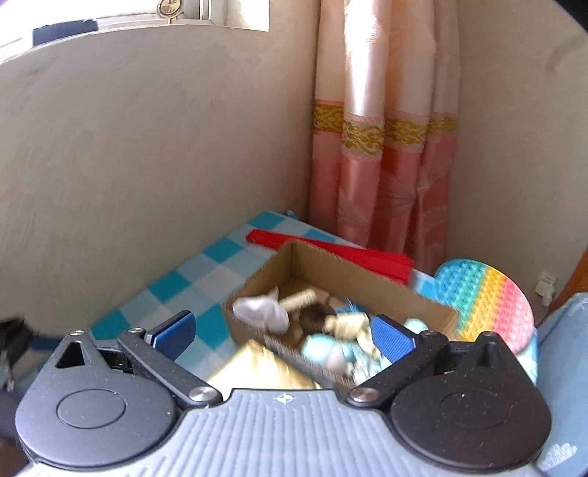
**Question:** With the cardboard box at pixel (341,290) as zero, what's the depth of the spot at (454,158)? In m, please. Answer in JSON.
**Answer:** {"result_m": 0.47}

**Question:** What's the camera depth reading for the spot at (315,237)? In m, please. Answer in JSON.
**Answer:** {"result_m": 0.48}

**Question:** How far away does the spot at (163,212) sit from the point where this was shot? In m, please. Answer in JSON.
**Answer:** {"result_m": 0.36}

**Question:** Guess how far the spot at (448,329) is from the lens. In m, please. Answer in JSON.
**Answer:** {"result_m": 0.26}

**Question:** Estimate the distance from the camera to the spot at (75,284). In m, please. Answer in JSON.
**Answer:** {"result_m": 0.28}

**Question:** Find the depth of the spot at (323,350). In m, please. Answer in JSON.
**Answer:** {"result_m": 0.25}

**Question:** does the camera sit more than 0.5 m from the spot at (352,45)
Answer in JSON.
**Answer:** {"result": false}

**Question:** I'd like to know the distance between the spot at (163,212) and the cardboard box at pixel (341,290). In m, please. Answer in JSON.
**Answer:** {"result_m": 0.27}

